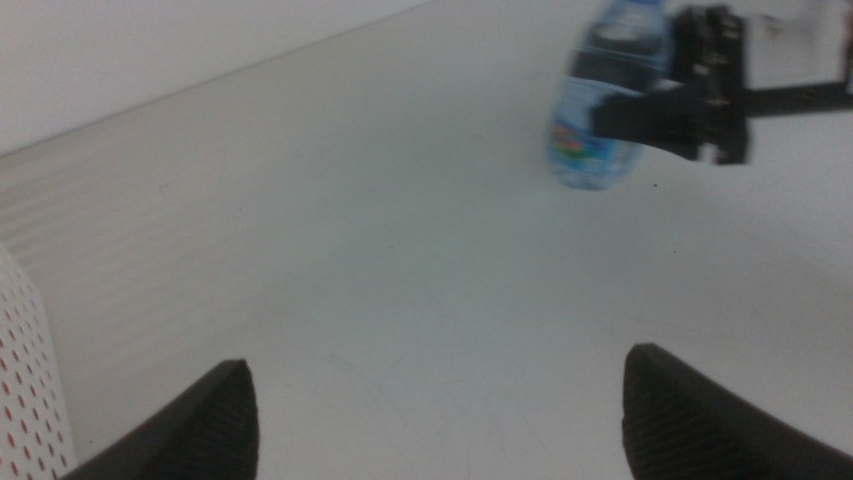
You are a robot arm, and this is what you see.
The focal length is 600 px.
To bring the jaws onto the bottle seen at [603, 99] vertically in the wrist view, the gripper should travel 2 centimeters up.
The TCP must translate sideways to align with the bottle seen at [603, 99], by 11 centimeters to the right.
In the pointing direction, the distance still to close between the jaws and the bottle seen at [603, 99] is 29 centimeters.
